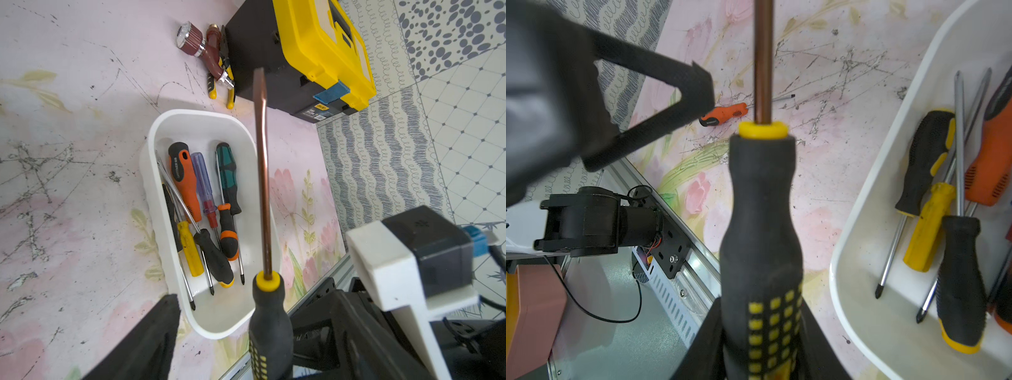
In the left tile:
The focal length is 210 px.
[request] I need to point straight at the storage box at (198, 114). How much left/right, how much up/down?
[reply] left 0.071 m / up 0.042 m
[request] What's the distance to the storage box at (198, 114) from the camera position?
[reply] 0.267 m
